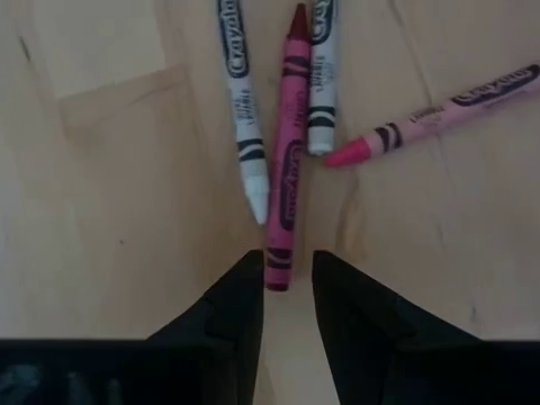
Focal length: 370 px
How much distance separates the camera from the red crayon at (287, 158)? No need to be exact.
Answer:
The depth is 12 cm.
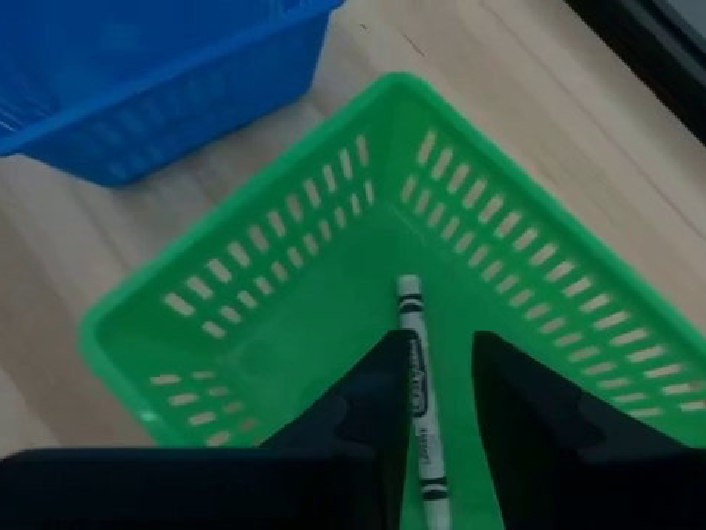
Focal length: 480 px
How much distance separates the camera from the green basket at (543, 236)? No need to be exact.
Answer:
The depth is 14 cm.
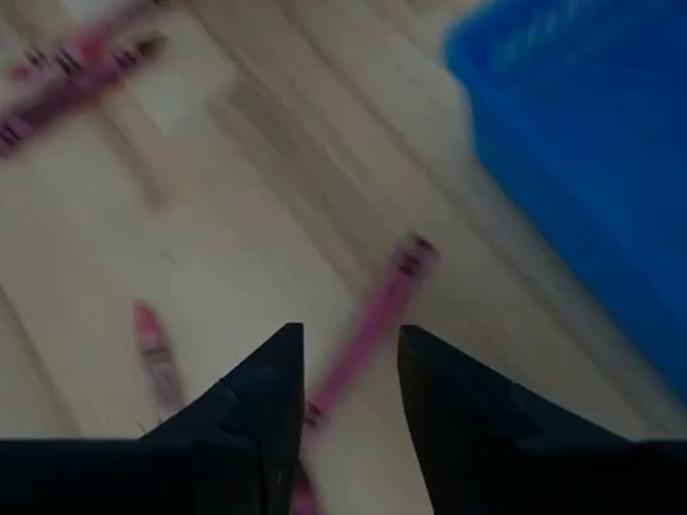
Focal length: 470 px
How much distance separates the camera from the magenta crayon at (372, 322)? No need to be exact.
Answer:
The depth is 16 cm.
